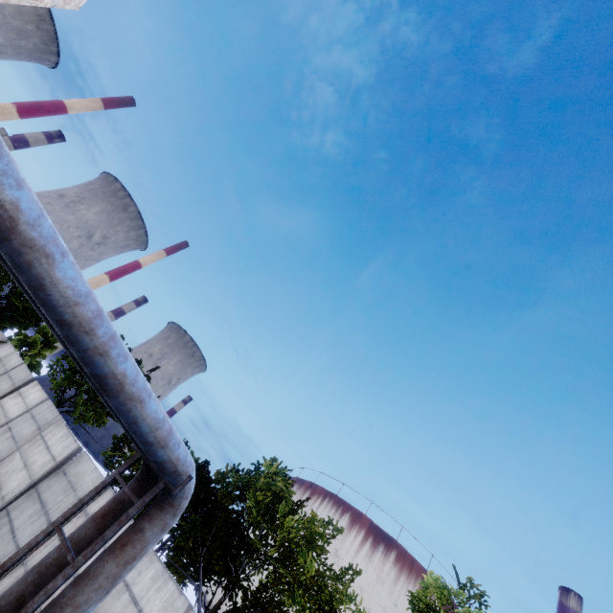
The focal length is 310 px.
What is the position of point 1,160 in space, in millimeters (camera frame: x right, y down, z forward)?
(-3070, -1470, 3084)

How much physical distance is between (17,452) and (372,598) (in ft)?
220

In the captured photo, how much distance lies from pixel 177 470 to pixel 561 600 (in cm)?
7479

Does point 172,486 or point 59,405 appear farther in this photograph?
point 59,405

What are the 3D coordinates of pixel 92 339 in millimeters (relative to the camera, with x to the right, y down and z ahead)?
(-2807, 433, 4020)

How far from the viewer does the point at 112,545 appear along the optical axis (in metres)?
5.24

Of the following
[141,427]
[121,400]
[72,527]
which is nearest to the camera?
[121,400]

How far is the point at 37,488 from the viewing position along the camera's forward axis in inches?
479

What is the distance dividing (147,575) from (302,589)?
490 centimetres

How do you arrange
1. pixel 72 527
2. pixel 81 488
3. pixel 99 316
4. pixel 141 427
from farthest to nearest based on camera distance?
pixel 81 488 → pixel 72 527 → pixel 141 427 → pixel 99 316

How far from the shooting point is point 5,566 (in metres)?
4.77

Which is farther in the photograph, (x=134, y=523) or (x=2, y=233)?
(x=134, y=523)

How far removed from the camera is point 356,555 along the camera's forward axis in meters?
60.2

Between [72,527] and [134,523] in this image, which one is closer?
[134,523]

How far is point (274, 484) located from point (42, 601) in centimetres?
722

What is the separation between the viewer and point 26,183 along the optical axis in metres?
3.33

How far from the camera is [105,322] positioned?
13.7 ft

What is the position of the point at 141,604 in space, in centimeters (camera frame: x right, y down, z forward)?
(-456, 824, 846)

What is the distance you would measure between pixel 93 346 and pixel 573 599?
77.5 metres

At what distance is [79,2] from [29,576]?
720 inches

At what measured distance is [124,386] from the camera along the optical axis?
447 cm

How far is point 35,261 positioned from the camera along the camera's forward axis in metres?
3.44

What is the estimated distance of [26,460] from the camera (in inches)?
525
